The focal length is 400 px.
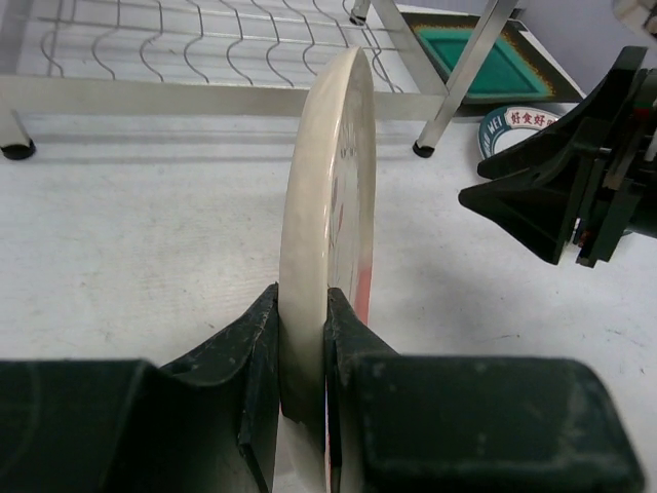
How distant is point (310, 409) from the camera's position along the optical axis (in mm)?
111

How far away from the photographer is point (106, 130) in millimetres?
362

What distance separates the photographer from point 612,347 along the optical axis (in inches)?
13.80

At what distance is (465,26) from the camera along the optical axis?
607 millimetres

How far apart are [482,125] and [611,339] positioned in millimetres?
254

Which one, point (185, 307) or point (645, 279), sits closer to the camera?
point (185, 307)

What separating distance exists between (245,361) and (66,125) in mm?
373

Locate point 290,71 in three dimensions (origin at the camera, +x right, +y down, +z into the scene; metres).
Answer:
(-0.036, -0.210, 0.472)

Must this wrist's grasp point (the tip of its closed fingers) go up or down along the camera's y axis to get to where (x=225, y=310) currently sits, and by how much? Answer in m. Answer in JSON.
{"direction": "down", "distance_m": 0.027}

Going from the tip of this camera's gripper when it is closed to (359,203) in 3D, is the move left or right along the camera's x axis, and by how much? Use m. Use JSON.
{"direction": "right", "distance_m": 0.027}

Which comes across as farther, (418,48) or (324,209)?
(418,48)

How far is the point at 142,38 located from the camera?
445 mm

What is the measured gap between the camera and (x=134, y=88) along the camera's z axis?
297mm

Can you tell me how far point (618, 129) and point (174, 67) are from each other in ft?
1.34

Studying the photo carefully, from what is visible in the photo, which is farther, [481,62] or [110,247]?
[481,62]

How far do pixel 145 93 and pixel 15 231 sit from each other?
0.14 m

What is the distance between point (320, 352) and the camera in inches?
4.40

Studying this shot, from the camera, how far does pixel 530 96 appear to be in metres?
0.53

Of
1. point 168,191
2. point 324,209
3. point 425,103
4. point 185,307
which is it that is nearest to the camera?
point 324,209

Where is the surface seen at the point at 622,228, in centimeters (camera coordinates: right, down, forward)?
(15.3, -1.1, 20.1)

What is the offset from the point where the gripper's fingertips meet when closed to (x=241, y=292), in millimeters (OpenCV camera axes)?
(-54, 15, 155)

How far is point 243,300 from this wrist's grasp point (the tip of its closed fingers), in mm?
162

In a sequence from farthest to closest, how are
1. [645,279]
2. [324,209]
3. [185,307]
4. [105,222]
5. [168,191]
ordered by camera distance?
[645,279], [168,191], [105,222], [185,307], [324,209]

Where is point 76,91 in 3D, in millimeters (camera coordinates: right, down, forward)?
(-177, -114, 288)

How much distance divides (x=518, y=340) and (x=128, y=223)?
1.087 feet

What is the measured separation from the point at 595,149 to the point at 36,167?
15.17 inches

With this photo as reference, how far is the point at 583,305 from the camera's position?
371 millimetres
